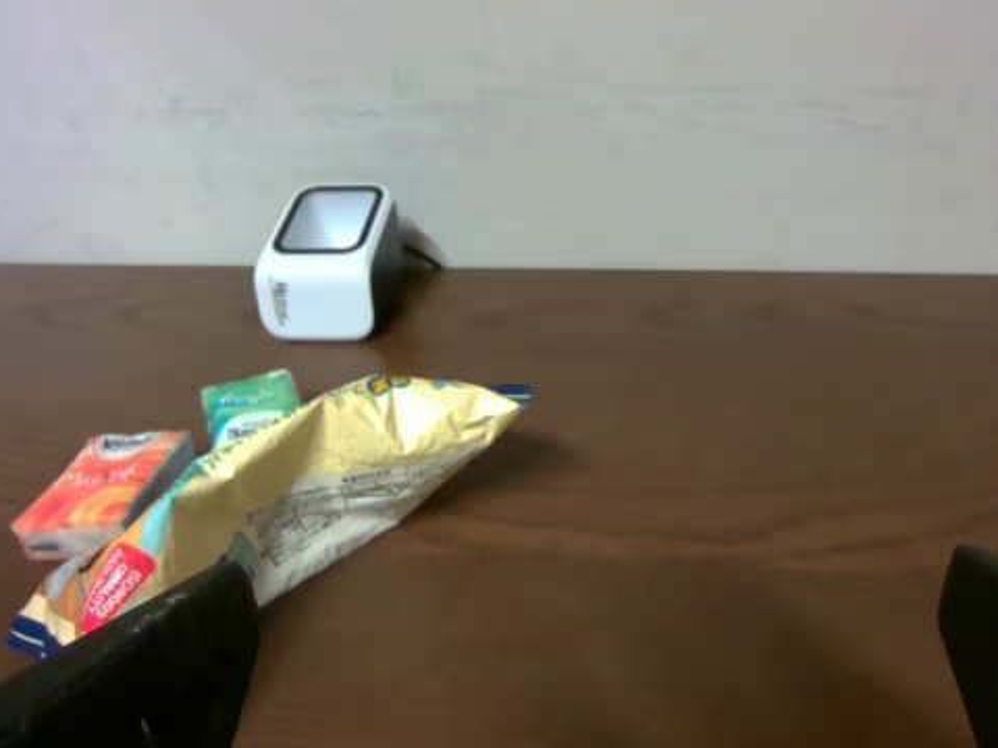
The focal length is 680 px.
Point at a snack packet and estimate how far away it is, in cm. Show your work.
Pixel: (279, 501)
Edge pixels: (32, 652), (472, 385)
Span in the image = √((472 − 32)² + (652 − 385)²) = 515 px
Actual span ≈ 21.1 cm
Depth = focal length × actual span ÷ span in the image = 680 × 21.1 ÷ 515 = 27.9 cm
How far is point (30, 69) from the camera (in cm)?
56.5
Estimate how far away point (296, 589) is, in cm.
31.0
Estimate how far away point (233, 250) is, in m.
0.64
